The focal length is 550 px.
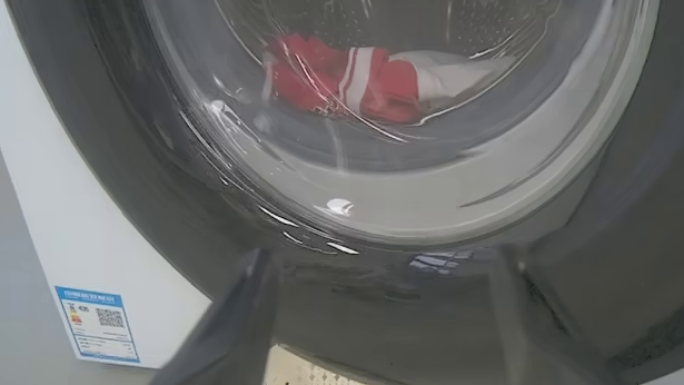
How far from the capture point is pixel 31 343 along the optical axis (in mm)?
677

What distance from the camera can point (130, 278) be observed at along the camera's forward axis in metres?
0.54

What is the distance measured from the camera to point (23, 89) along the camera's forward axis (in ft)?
1.42

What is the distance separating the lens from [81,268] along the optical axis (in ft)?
1.79

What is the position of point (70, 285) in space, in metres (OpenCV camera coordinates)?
(-0.272, 0.095, 0.560)

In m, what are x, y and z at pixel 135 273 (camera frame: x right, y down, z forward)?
(-0.200, 0.080, 0.539)

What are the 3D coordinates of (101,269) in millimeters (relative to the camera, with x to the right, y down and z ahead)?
(-233, 76, 541)

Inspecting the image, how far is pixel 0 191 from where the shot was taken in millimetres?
896

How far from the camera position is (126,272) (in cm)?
53.9

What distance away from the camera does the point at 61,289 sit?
565 mm

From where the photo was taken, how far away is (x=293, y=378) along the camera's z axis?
55.2cm

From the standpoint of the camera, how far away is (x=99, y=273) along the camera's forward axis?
546 mm
